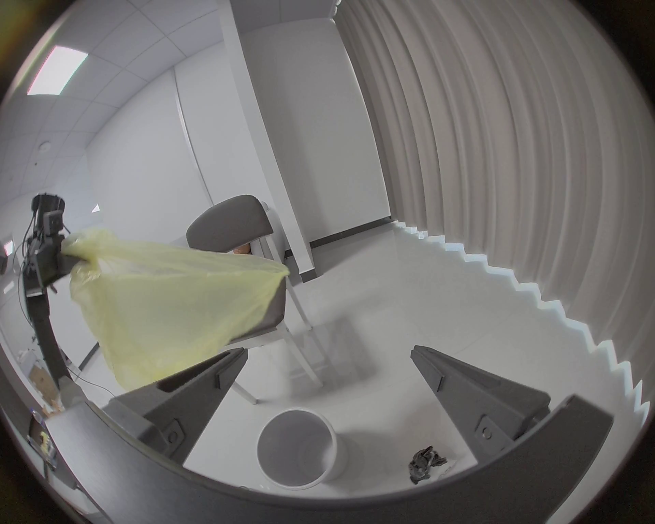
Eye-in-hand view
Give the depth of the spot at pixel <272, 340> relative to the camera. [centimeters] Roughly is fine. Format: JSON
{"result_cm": 52}

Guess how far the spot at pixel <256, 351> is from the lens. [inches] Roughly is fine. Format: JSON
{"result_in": 38}

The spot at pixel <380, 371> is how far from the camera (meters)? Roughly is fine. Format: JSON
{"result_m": 0.66}

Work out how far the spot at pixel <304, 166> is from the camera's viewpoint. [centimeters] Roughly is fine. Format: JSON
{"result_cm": 178}

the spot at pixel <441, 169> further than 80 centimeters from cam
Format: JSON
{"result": true}

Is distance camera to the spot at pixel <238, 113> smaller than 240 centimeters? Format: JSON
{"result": true}

